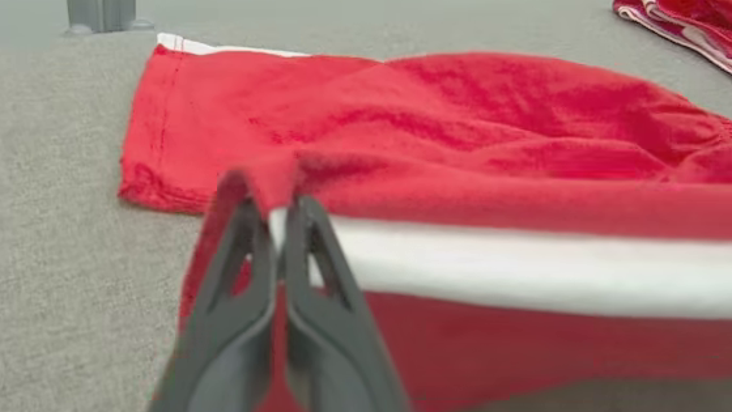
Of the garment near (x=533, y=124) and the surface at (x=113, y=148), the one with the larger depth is the garment near (x=533, y=124).
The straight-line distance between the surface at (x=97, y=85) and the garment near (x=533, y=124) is nine inches.
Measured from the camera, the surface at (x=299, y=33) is seventeen inches away.
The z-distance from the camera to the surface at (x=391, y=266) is five inches.
